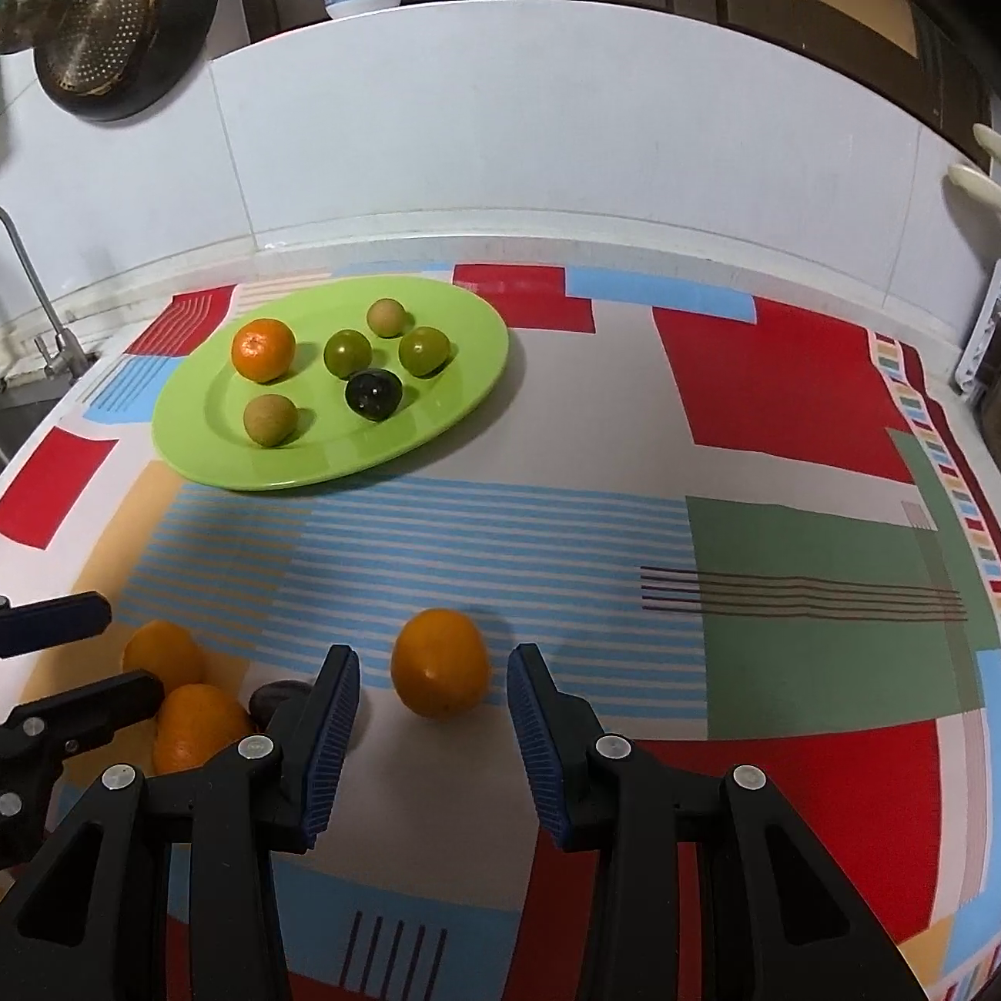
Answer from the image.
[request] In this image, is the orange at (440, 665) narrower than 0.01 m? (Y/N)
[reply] N
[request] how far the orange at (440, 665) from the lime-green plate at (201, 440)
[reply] 0.186 m
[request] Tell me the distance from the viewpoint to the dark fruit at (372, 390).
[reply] 0.220 m
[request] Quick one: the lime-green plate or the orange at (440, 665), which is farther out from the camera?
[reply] the lime-green plate
